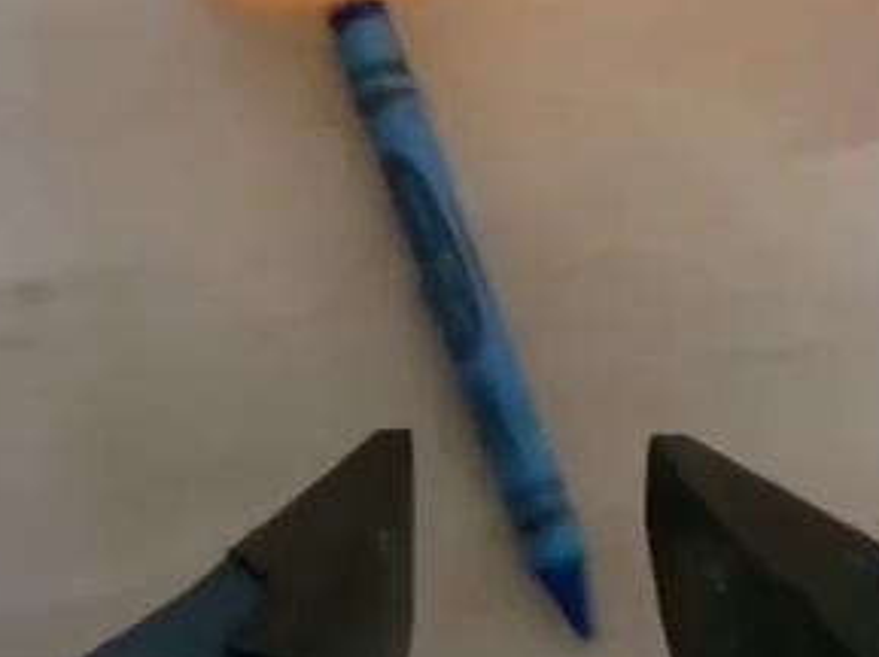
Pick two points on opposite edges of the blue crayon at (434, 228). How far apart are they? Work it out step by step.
Physical span ≈ 9.5 cm
Opposite edges: (351, 1), (585, 638)
Span in pixels = √((585 − 351)² + (638 − 1)²) = 679 px
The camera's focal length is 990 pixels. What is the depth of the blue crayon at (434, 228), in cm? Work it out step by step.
Distance = focal length × physical span / span in pixels = 990 × 9.5 / 679 = 13.9 cm
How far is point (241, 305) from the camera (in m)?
0.138
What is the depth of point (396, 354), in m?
0.139
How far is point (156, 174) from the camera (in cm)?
13.8
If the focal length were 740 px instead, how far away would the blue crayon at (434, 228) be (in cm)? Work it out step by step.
Distance = focal length × physical span / span in pixels = 740 × 9.5 / 679 = 10.4 cm
